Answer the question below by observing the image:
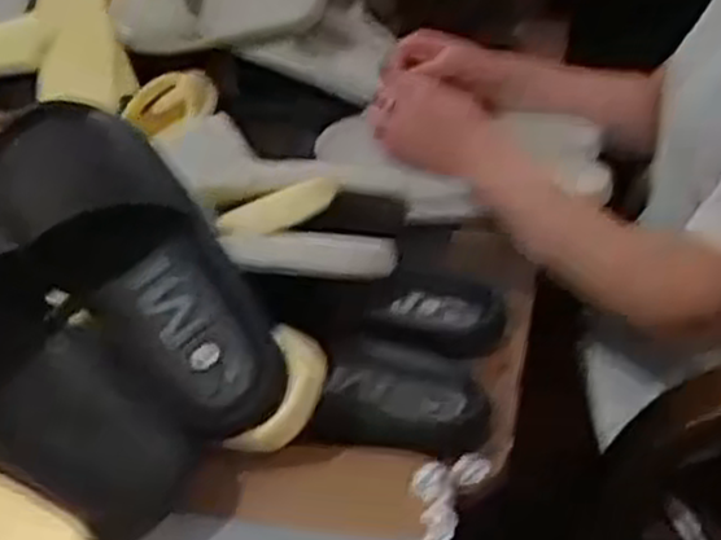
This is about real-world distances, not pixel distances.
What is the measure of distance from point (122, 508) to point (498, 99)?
0.64 m

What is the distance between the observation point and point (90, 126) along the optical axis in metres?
0.70

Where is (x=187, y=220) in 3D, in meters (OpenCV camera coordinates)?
(-0.112, -0.032, 0.654)

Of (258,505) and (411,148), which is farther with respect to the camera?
(411,148)

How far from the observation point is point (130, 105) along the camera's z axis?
1192mm

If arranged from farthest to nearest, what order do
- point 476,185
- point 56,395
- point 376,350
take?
point 476,185, point 376,350, point 56,395

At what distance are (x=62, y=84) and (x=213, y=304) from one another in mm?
716

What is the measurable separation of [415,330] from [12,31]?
0.74 meters

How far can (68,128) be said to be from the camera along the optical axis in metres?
0.70

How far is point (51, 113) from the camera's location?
701mm

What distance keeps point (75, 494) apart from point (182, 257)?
16.1cm

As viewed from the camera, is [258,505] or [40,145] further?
[40,145]

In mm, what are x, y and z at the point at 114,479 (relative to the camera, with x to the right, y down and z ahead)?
(-149, 127, 607)

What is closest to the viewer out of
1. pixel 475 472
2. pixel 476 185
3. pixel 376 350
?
pixel 475 472

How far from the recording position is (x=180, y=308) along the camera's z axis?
643mm

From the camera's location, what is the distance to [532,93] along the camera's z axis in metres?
1.11

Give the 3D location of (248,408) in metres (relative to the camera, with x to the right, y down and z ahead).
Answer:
(-0.070, 0.086, 0.631)

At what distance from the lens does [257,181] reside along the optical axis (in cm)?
87.2

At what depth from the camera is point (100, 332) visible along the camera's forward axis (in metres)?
0.61

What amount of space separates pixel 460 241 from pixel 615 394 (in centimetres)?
22.4

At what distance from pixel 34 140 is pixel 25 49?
23.56 inches

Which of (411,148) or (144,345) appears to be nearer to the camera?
(144,345)

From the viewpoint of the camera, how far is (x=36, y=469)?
0.59 metres
